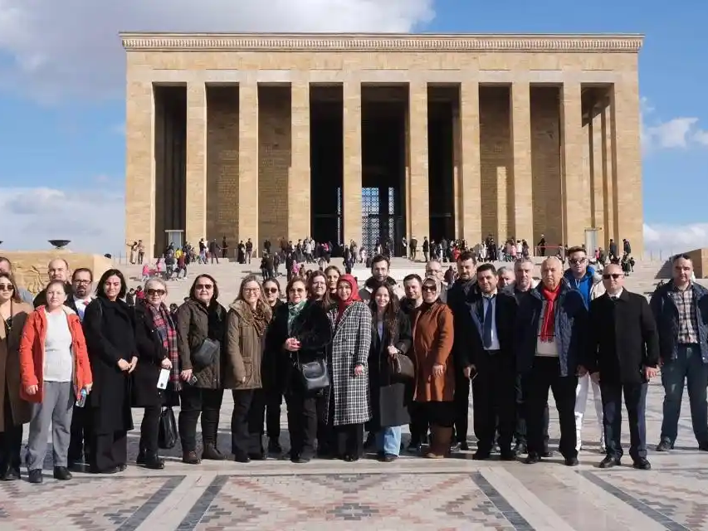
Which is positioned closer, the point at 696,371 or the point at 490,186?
the point at 696,371

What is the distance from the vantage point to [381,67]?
106 ft

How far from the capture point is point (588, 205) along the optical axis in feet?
117

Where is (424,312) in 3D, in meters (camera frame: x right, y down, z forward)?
(0.65, 0.43, 6.95)

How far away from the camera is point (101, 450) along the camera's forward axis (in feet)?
20.6

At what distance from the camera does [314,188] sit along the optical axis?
134ft

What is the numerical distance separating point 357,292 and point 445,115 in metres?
31.6

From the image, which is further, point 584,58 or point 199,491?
point 584,58

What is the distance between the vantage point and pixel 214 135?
35.2 meters

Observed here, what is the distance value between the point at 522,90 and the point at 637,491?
28.9 meters

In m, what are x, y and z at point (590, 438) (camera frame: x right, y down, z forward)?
(2.37, 1.73, 7.56)

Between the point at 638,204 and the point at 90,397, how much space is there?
1181 inches

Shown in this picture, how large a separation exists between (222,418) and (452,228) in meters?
27.0

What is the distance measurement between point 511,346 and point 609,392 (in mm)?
908

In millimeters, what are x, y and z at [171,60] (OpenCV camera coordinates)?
(-7712, -8648, 32384)

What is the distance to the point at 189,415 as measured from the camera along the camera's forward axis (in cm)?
666

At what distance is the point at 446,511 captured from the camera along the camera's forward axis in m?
4.91

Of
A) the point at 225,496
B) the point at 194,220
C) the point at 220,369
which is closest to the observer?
the point at 225,496

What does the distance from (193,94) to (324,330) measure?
27.5 metres

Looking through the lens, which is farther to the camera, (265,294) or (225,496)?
(265,294)

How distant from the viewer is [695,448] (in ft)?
22.7

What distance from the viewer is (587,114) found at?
3710 cm

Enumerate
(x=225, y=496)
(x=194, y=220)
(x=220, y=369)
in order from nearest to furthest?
(x=225, y=496) → (x=220, y=369) → (x=194, y=220)
